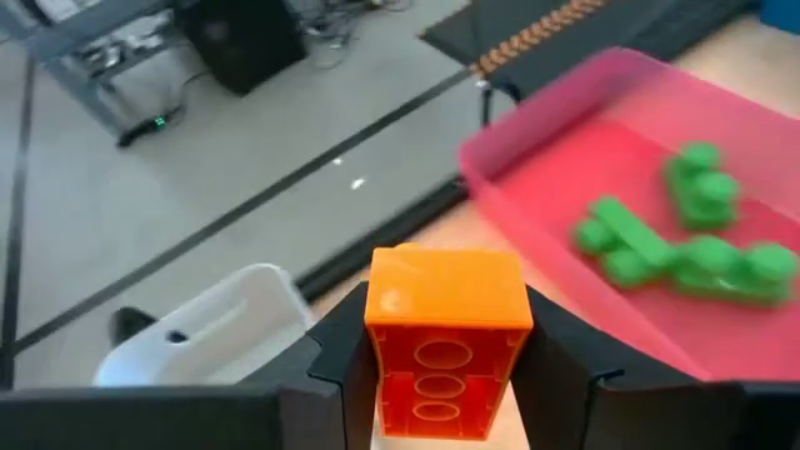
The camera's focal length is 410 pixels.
Dragging both straight at the camera, does the block located at (704,189) reach it before the small orange studded plastic brick located at (448,319)?
Options: yes | no
no
Which of the small orange studded plastic brick located at (448,319) or the block located at (704,189) could the wrist camera touch with a shorter straight move?
Options: the small orange studded plastic brick | the block
the small orange studded plastic brick
Were this image turned on its side clockwise, would the block located at (704,189) be shown below or above the small orange studded plastic brick located at (448,319)?
Options: below | above
below
If the small orange studded plastic brick located at (448,319) is dragged toward the block located at (704,189), which side of the small orange studded plastic brick located at (448,319) leads, right or left?
Options: right | left
right
